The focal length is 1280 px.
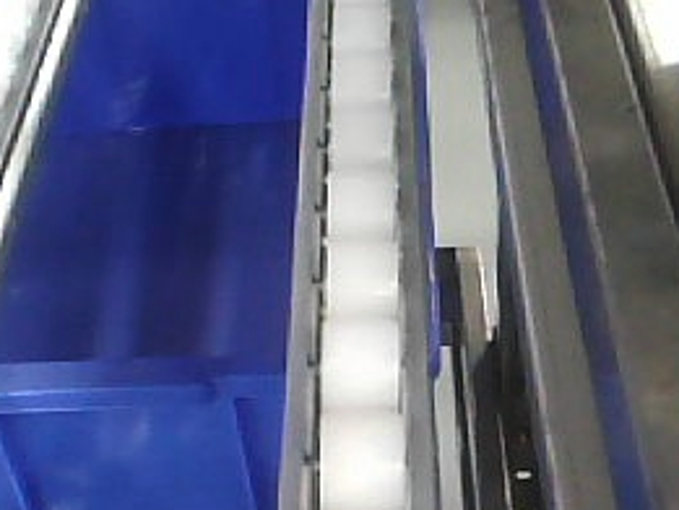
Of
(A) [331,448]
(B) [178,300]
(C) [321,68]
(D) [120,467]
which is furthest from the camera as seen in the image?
(B) [178,300]

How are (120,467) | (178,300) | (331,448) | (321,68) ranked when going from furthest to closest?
1. (178,300)
2. (120,467)
3. (321,68)
4. (331,448)

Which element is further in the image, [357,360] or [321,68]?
[321,68]

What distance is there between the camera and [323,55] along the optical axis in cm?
48.9

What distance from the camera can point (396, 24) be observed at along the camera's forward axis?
0.497m

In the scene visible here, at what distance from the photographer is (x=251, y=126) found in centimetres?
106.1

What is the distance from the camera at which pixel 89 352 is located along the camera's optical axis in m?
0.875

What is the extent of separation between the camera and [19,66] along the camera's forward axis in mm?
500

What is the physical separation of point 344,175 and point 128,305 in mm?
516

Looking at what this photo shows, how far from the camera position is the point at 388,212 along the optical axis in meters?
0.402

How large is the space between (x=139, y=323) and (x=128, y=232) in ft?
0.340

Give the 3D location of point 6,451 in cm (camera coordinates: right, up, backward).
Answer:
(-18.2, -10.8, -69.0)

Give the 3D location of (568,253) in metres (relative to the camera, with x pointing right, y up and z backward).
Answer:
(0.065, 0.000, -0.377)

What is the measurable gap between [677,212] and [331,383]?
104mm

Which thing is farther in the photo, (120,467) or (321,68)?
(120,467)

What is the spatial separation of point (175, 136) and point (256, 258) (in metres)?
0.180

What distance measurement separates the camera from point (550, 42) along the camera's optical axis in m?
0.423

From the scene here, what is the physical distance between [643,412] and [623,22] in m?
0.186

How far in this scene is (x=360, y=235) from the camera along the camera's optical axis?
395 millimetres

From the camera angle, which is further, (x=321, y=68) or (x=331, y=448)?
(x=321, y=68)

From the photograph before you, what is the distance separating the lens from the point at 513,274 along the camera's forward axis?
0.395 m

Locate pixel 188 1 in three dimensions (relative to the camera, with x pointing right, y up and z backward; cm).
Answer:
(-11.8, 19.8, -100.8)

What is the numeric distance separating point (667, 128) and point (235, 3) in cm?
66.7
